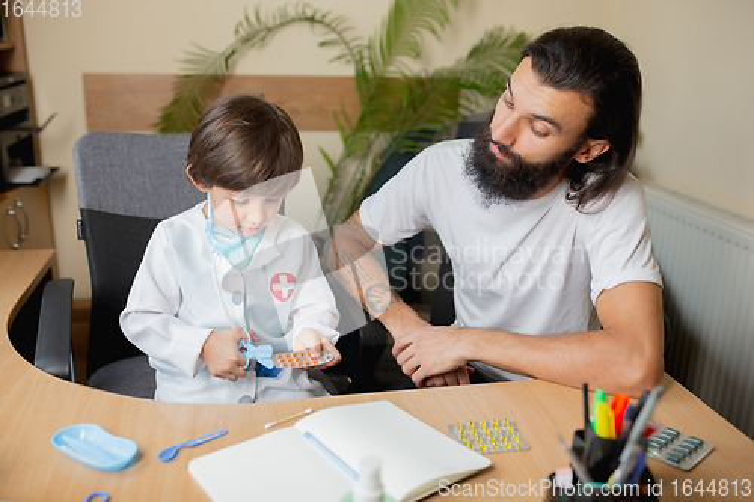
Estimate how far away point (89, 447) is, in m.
0.756
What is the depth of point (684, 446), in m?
0.804
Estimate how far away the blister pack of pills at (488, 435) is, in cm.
81.9
